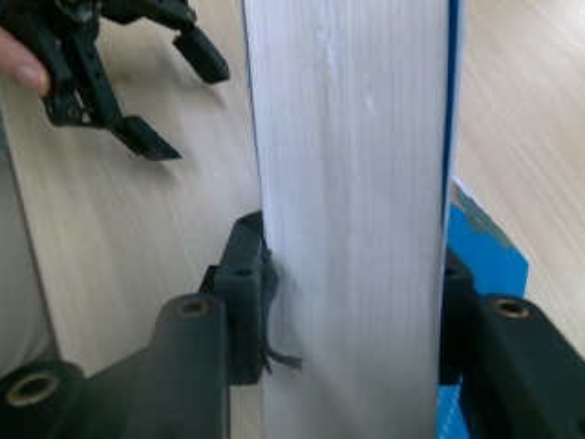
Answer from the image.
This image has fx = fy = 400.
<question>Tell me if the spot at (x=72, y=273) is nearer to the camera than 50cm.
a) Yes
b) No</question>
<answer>a)</answer>
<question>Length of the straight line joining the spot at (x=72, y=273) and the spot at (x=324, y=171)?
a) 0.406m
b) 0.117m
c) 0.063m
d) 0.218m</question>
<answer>d)</answer>
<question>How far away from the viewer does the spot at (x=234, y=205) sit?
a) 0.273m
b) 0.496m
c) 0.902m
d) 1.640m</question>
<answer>a)</answer>
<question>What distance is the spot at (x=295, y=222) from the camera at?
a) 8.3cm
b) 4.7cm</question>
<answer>a)</answer>
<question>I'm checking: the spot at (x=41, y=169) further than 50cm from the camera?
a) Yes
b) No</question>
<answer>b)</answer>
